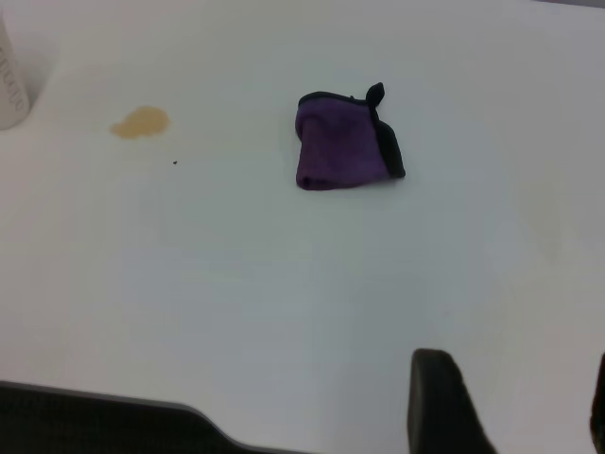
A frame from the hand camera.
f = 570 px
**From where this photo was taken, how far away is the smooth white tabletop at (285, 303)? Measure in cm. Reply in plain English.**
The smooth white tabletop sits 51.9 centimeters from the camera.

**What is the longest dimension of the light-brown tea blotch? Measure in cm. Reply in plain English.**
The real-world length of the light-brown tea blotch comes to approximately 6.1 centimeters.

